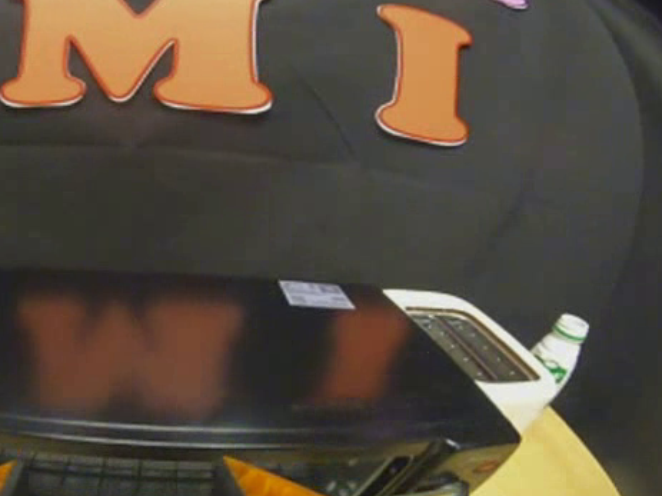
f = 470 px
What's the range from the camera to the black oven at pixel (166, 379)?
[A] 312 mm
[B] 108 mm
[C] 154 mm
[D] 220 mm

D

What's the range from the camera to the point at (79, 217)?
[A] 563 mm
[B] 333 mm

A

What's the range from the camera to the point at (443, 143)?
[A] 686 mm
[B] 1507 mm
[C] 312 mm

A

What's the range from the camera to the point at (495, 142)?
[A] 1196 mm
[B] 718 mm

B

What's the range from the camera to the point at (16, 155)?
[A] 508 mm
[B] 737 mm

A

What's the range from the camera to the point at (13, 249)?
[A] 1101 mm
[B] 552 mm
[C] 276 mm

B

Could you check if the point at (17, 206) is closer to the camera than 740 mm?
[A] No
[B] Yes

B

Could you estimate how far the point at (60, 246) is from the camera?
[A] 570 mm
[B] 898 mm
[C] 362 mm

A

